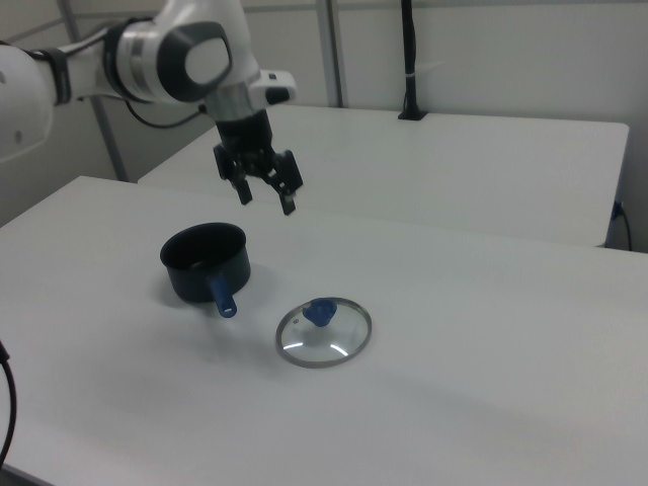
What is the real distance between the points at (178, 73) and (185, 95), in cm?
3.1
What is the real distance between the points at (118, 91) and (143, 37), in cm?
8.7
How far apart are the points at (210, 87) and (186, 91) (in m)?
0.035
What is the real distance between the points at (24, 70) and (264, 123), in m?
0.361
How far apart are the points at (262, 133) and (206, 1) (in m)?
0.194
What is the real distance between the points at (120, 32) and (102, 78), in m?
0.061
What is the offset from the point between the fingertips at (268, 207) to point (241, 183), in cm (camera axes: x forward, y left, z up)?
0.5, 4.4, 3.7
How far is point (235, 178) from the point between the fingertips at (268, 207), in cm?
6.8
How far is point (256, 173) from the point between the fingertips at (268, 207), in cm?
7.0
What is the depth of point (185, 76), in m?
0.727
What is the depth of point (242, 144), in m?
0.870
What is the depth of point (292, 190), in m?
0.896
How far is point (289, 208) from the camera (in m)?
0.932
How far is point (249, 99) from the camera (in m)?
0.835
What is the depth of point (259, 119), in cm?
86.5
